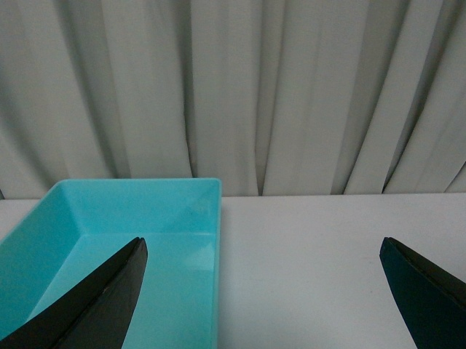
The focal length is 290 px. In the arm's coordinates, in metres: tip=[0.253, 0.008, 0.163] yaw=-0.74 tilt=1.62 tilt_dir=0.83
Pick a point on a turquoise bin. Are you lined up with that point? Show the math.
Turquoise bin: at (86, 218)
Spot straight below the gripper: below the picture
Offset right in the picture ≈ -0.235 m
Offset up in the picture ≈ 0.301 m
Picture right, in the arm's axes = (cos(yaw), sin(yaw)) = (cos(-0.74), sin(-0.74)) = (0.738, -0.674)
Picture up, in the arm's axes = (-sin(yaw), cos(yaw)) = (0.674, 0.738)
Move = offset right × picture right + offset up × picture up = -0.235 × (0.738, -0.674) + 0.301 × (0.674, 0.738) = (0.029, 0.381) m
Goal = tip + move = (0.253, 0.008) + (0.029, 0.381) = (0.282, 0.389) m
Distance to move = √(0.029² + 0.381²) = 0.382 m
Lined up (within 0.02 m)? 0.382 ≥ 0.02, so no
